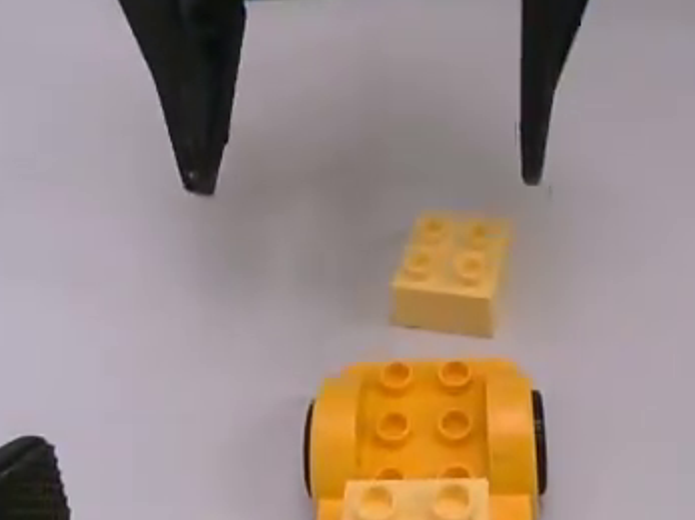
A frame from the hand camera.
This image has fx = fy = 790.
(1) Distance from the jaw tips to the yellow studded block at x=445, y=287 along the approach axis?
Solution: about 0.136 metres
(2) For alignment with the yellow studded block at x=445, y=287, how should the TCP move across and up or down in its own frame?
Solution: right 0.002 metres / down 0.061 metres
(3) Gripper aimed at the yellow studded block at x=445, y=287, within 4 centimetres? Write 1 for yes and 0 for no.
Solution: 0
